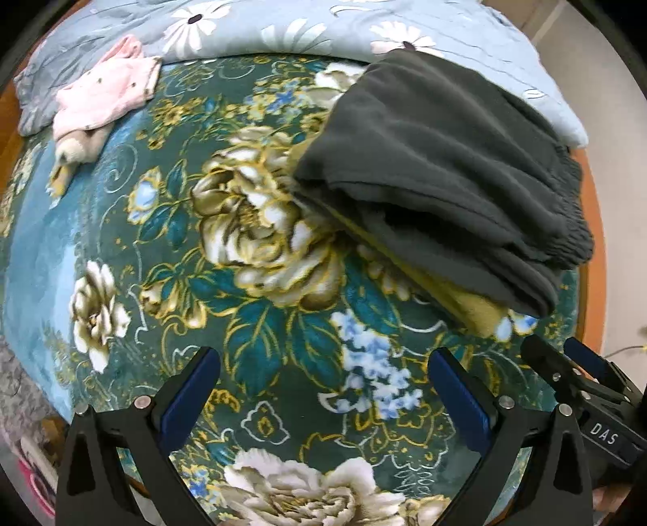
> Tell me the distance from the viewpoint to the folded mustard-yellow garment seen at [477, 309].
0.181 meters
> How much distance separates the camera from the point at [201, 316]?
0.253 meters
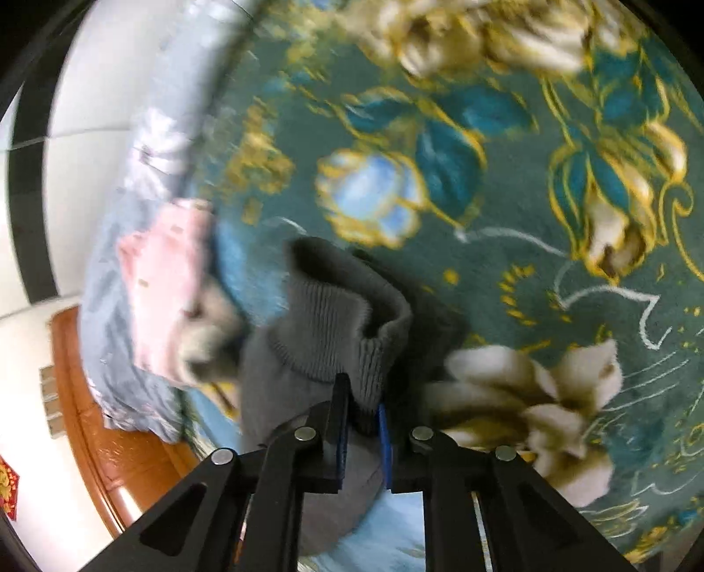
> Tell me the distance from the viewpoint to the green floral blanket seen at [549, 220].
0.102 meters
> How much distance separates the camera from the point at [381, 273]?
0.172 meters
